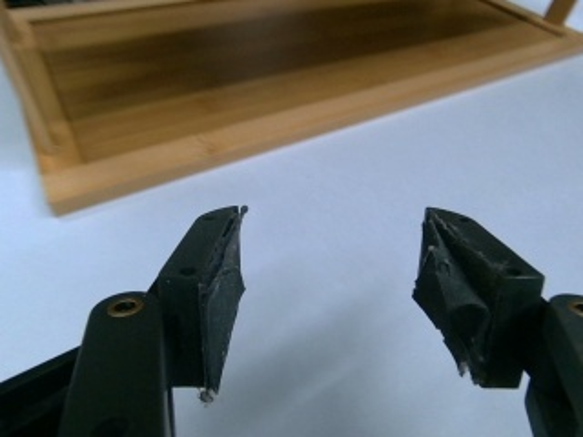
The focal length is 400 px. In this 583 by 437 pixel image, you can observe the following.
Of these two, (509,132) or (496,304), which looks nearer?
(496,304)

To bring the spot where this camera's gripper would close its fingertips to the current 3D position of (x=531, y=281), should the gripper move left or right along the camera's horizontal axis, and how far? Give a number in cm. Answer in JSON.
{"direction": "right", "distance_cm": 3.1}

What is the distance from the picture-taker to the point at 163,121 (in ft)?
0.760

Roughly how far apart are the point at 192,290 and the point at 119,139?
17.4cm

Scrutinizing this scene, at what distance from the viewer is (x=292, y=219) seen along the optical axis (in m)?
0.194

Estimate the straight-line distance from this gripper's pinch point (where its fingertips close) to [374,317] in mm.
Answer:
62

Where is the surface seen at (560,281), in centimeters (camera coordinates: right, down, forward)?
(12.6, 2.9, 18.1)

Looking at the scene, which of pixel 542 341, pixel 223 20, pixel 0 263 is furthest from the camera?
pixel 223 20

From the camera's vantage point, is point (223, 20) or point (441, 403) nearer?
point (441, 403)

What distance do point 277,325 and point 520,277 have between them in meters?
0.103

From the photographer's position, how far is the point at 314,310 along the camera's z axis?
16.1 centimetres

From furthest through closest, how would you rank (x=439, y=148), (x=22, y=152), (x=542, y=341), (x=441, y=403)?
(x=439, y=148) > (x=22, y=152) > (x=441, y=403) > (x=542, y=341)

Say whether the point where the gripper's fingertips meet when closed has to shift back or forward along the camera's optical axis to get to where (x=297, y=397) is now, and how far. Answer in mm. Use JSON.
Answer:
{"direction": "forward", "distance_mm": 25}

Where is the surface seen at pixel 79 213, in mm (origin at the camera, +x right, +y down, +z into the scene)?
(-99, -2, 186)

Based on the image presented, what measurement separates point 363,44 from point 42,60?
0.236 m

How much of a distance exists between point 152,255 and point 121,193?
4.2cm

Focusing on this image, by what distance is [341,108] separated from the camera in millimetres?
249

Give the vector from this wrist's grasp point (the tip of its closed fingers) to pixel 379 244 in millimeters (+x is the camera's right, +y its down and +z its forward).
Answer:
(30, 5, 74)

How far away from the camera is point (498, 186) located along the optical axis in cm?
22.3

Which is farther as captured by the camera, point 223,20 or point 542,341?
point 223,20

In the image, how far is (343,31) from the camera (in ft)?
1.109

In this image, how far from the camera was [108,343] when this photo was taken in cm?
6.1

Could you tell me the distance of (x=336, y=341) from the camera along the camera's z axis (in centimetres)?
15.3

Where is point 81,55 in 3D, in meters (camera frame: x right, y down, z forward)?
(-0.146, -0.113, 0.275)

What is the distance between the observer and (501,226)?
20.2cm

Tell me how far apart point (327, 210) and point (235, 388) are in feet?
0.316

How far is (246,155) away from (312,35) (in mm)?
163
